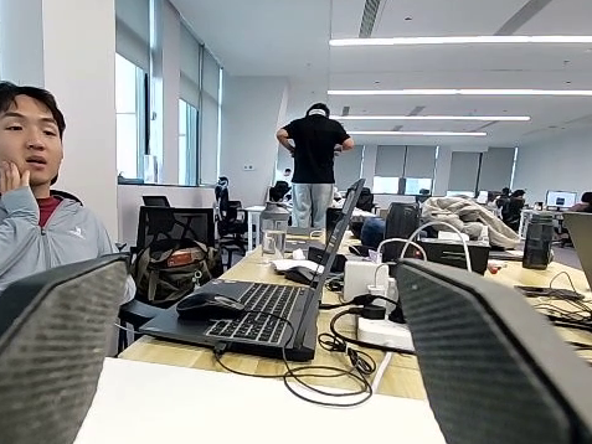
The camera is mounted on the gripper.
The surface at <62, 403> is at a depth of 6.4 centimeters.
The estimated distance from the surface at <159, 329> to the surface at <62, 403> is 52.0 centimeters.
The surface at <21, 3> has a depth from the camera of 122.9 centimeters.
